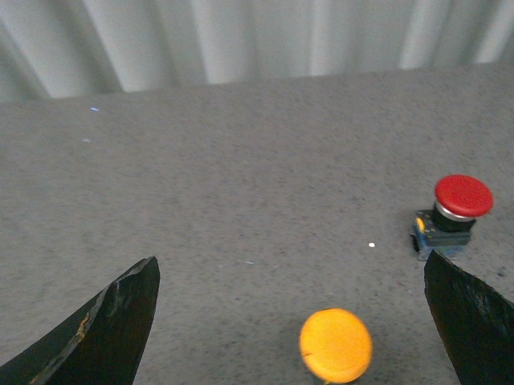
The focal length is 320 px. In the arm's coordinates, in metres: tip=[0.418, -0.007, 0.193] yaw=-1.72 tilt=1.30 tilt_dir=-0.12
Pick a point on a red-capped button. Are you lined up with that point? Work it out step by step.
Red-capped button: at (458, 212)
Spot straight below the gripper: below the picture
Gap right in the picture ~ 0.127 m
Gap up in the picture ~ 0.097 m
Picture right, in the arm's axes = (cos(yaw), sin(yaw)) = (cos(-1.72), sin(-1.72)) = (-0.149, -0.989)
Picture up, in the arm's axes = (-sin(yaw), cos(yaw)) = (0.989, -0.149)
Move = gap right * picture right + gap up * picture up = 0.127 * (-0.149, -0.989) + 0.097 * (0.989, -0.149) = (0.077, -0.140) m
Goal = tip + move = (0.418, -0.007) + (0.077, -0.140) = (0.495, -0.147) m
Distance to move = sqrt(0.077**2 + (-0.140)**2) = 0.160 m
Lined up (within 0.02 m)? 0.160 >= 0.02, so no
